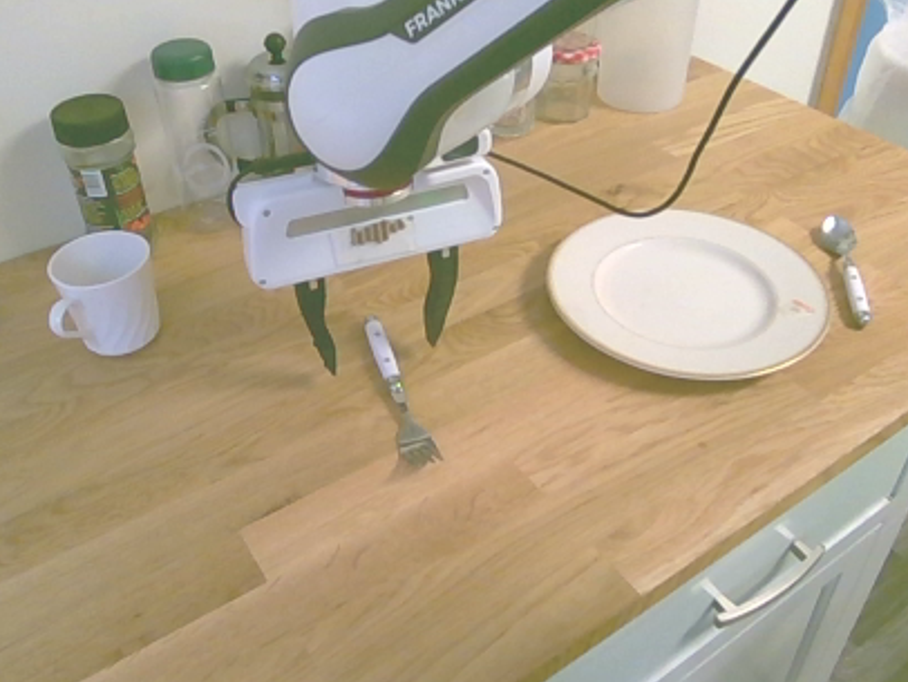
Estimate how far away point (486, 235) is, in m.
0.70
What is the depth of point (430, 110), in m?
0.44
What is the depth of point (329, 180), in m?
0.62
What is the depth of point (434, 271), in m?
0.70
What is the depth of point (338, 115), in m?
0.46
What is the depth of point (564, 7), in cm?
38.5
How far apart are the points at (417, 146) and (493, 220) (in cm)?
23.8
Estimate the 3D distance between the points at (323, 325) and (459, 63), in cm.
32.2
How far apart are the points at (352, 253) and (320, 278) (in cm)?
3.2
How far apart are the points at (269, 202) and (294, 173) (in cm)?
2.9
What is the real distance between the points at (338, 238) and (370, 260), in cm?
3.3
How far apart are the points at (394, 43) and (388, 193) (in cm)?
20.6
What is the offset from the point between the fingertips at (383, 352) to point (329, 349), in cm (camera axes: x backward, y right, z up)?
3.5, -4.1, 0.5
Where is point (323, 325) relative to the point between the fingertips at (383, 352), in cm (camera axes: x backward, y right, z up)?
5.0, -4.4, 2.5
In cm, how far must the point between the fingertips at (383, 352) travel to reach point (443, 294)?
7.4
